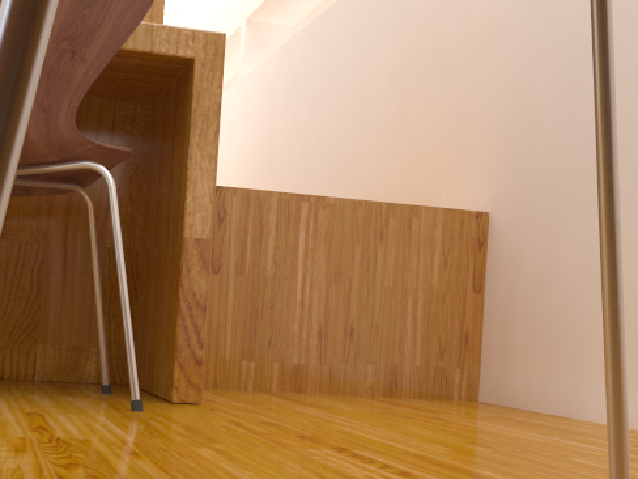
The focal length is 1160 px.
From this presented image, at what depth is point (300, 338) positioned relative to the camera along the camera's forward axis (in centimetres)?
242

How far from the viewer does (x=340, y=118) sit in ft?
12.0

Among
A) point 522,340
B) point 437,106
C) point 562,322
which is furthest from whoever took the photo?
point 437,106

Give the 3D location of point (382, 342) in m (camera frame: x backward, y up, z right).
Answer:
(-2.47, -0.22, 0.14)

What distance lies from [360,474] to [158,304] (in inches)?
40.1

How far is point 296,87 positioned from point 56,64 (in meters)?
2.58

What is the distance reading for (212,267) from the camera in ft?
7.79

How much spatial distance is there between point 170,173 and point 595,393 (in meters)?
0.85

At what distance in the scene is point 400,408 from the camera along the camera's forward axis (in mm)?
2093

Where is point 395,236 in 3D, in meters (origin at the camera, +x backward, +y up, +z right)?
(-2.50, 0.01, 0.16)

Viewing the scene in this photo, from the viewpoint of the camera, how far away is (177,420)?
153 centimetres

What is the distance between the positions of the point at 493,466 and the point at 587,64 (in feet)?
3.89

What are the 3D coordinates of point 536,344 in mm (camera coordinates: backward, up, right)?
(-2303, -209, 432)

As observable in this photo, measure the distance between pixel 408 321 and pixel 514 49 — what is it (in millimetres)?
627

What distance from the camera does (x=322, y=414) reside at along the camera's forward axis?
183cm

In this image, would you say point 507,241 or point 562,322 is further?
point 507,241

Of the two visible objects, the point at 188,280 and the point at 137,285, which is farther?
the point at 137,285

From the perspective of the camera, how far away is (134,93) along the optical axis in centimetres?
221

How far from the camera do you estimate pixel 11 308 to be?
2214mm

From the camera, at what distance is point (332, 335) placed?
2.44 metres

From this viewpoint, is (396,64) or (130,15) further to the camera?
(396,64)

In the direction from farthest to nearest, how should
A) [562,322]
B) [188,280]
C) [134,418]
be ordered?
[562,322] > [188,280] > [134,418]

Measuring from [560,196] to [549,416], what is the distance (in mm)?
430
